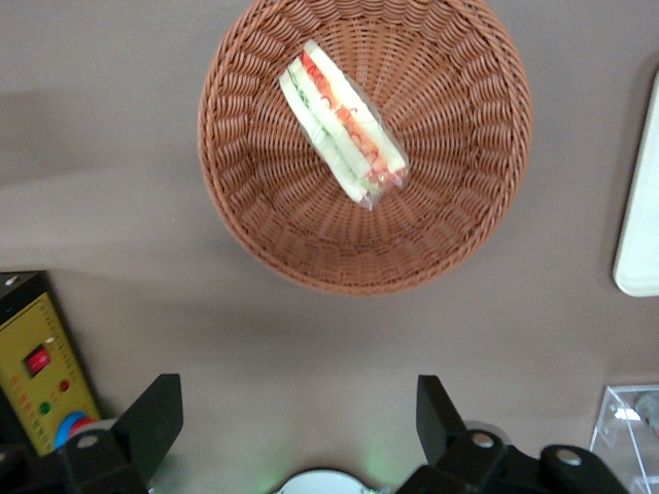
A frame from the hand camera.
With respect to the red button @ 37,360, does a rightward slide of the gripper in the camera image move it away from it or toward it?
away from it

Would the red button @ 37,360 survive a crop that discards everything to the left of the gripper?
no

